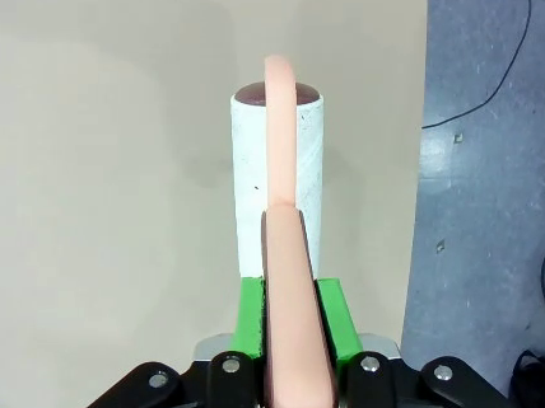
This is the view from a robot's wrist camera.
The roller at (278,187) sits 19 cm from the camera.
The real-world distance between pixel (338,33) and the roller at (278,187) is approximately 17 cm.
Depth comparison of pixel (190,146) and pixel (499,132): the farther is pixel (499,132).
